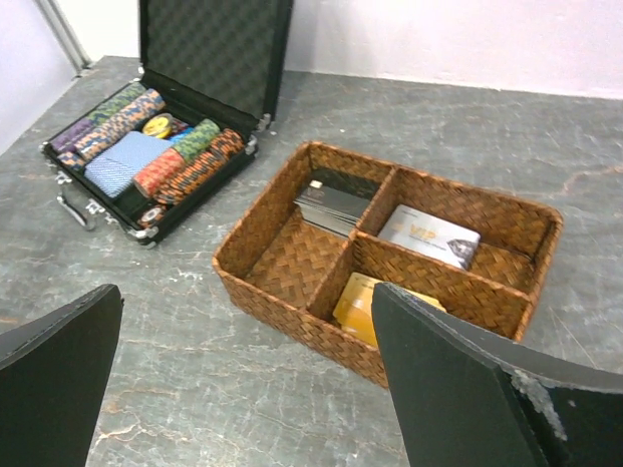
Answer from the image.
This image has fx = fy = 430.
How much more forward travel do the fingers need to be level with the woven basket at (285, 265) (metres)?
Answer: 0.21 m.
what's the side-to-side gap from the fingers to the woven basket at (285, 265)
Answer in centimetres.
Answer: 4 cm right.
